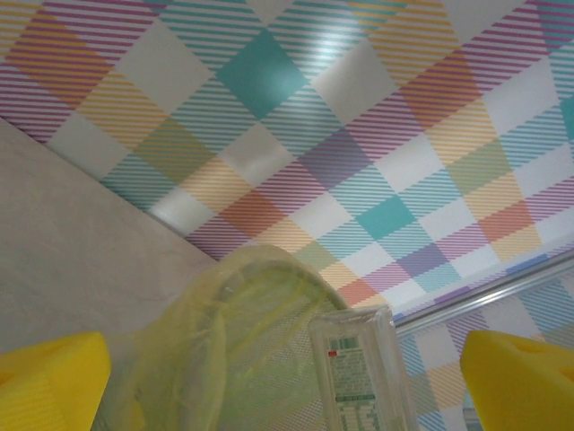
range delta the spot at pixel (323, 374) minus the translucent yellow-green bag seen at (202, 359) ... 3 inches.
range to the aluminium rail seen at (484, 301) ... 33 inches.
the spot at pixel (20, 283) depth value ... 15 inches.
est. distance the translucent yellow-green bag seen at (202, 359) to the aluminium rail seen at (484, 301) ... 34 inches.
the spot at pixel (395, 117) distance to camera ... 20 inches.
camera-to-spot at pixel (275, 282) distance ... 12 inches.
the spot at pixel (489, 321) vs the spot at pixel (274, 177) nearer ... The spot at pixel (274, 177).
